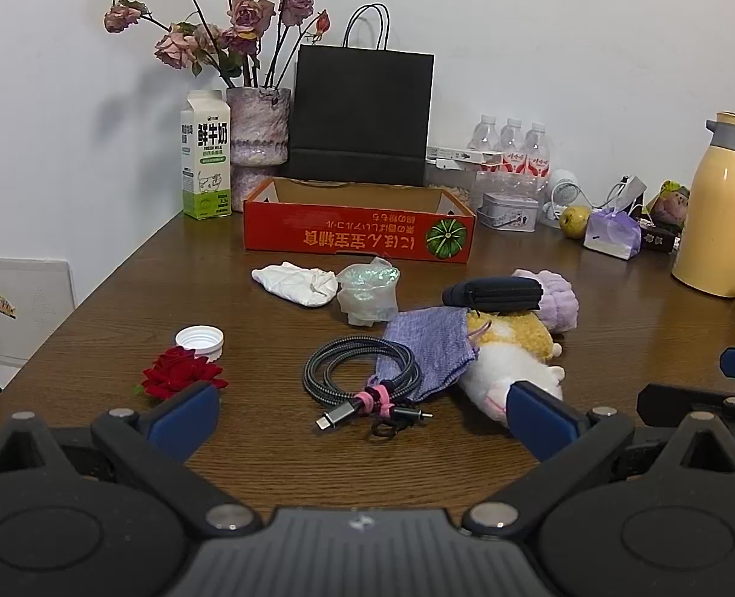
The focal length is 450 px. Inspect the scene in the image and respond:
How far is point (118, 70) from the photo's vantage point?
2.568 feet

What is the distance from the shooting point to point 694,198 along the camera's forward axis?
0.625 m

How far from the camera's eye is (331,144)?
0.802 meters

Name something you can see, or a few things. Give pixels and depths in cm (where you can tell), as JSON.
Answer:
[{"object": "black paper bag", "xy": [362, 112], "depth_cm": 78.2}, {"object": "counter", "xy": [221, 287], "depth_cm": 50.1}, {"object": "coiled cable", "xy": [359, 375]}, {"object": "crumpled clear cup", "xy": [368, 290]}, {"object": "white bottle cap", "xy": [199, 341]}, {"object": "white crumpled cloth", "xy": [296, 283], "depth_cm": 49.8}]

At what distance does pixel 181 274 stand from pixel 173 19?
0.629m

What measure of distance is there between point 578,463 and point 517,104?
0.997 metres

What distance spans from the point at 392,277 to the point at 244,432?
205 millimetres

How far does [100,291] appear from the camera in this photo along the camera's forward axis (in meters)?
0.464

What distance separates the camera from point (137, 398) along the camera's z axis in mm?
303

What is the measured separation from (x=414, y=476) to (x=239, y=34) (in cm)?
68.1

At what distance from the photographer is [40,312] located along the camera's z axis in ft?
3.176

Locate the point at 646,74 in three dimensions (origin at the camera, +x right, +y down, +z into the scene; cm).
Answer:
(72.0, -56.4, 89.1)

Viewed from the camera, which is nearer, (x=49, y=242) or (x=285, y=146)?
(x=285, y=146)

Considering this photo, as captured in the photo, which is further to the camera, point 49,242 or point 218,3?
point 49,242

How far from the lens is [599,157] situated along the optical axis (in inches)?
38.21

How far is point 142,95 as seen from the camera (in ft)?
2.673

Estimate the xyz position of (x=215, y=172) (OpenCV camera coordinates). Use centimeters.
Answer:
(-27.4, -22.5, 75.8)

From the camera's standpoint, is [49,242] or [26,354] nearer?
[49,242]
